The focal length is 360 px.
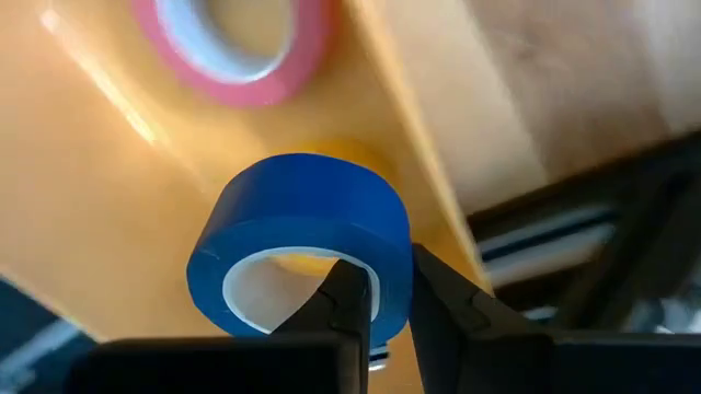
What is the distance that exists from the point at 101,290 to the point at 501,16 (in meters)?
0.178

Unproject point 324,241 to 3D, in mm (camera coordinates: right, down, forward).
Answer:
(-8, 10, 84)

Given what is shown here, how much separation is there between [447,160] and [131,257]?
0.140 m

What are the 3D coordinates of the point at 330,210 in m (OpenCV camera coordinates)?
(-0.006, 0.003, 0.082)

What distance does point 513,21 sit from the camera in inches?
4.77

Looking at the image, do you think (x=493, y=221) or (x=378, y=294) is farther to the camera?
(x=493, y=221)

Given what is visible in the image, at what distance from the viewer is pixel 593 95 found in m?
0.130

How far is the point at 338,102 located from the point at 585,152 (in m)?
0.102

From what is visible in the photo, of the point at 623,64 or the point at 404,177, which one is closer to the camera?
the point at 623,64

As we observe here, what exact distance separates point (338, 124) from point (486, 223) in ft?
0.266

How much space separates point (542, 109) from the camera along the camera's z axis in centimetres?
13.6

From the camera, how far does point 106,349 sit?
3.5cm

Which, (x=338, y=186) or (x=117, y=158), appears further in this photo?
(x=117, y=158)

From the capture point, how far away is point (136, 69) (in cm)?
15.4

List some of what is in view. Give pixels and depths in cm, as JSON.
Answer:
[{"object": "dark blue tape roll", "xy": [301, 235], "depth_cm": 8.3}, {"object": "pink tape roll", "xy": [236, 54], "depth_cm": 14.0}]

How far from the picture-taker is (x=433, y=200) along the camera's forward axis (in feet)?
0.541

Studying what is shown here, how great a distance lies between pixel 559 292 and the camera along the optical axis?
0.170 metres

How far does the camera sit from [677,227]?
0.117 metres
